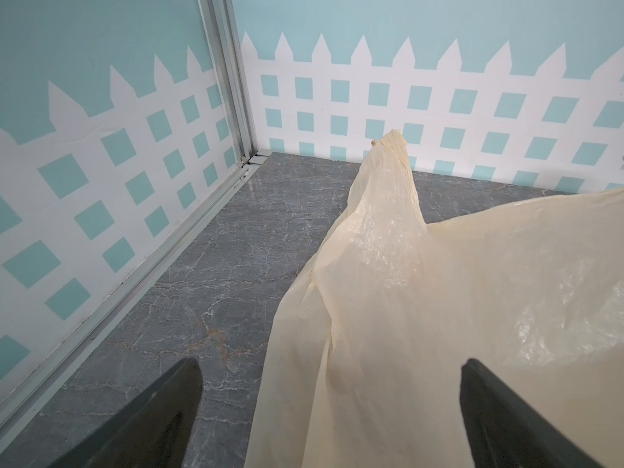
**Robot, how far forward along the approach axis is the thin crinkly cream-yellow plastic bag near (375, 346) from your fingertips? No need to be exact.**
8 cm.

**How far laterally do the gripper fingers have to travel to be aligned with the thin crinkly cream-yellow plastic bag near (375, 346)? No need to be exact.**
4 cm right.

